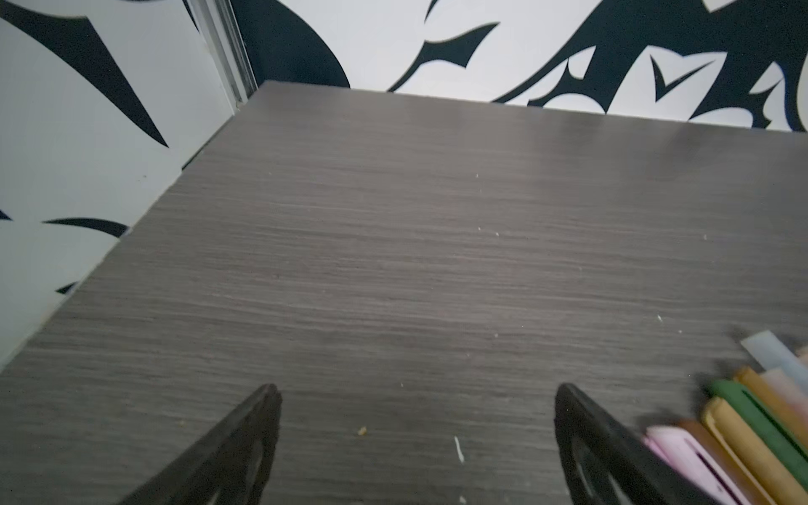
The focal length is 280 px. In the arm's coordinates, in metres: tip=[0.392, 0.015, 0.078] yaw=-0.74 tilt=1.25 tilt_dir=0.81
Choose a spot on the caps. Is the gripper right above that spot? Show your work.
Caps: at (743, 428)
Where the gripper would land: (405, 449)
Error right in the picture ≈ 0.172 m
Error up in the picture ≈ 0.005 m
Picture right, in the arm's axes = (cos(yaw), sin(yaw)) = (cos(-0.74), sin(-0.74)) = (0.738, -0.674)
Picture up, in the arm's axes = (-sin(yaw), cos(yaw)) = (0.674, 0.738)
Move = error right × picture right + error up × picture up = 0.172 × (0.738, -0.674) + 0.005 × (0.674, 0.738) = (0.130, -0.112) m
Target = tip + move = (0.392, 0.015) + (0.130, -0.112) = (0.522, -0.097) m
Length of the move = √(0.130² + (-0.112)²) = 0.172 m
Lined up (within 0.02 m)? 0.172 ≥ 0.02, so no
